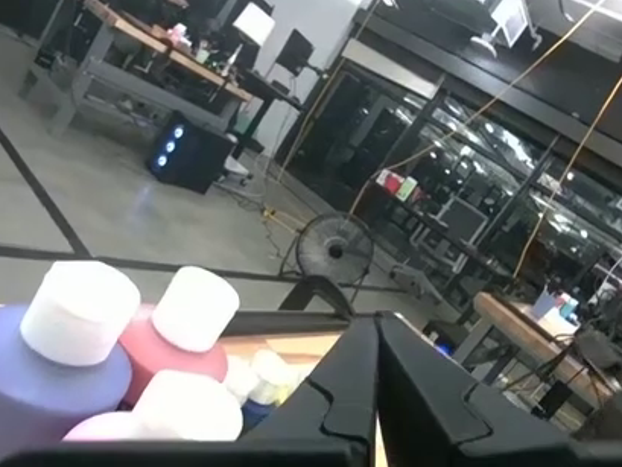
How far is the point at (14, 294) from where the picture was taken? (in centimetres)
The camera is 178.4 cm from the point at (14, 294).
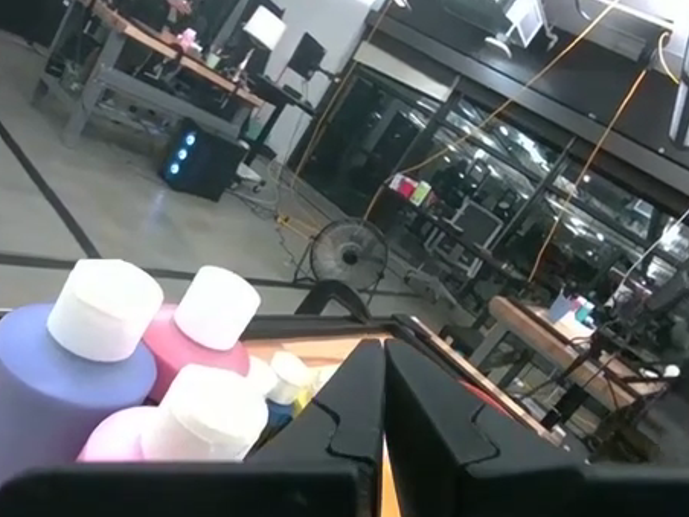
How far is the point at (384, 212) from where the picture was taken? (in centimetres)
The camera is 477.2 cm from the point at (384, 212).
